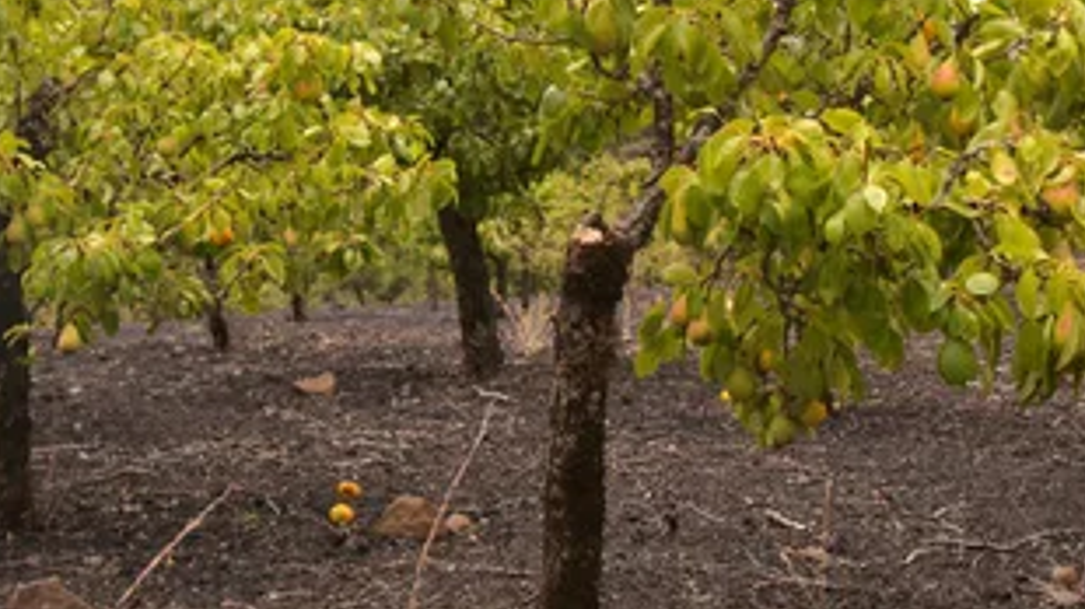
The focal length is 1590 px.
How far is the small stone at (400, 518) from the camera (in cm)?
801.6
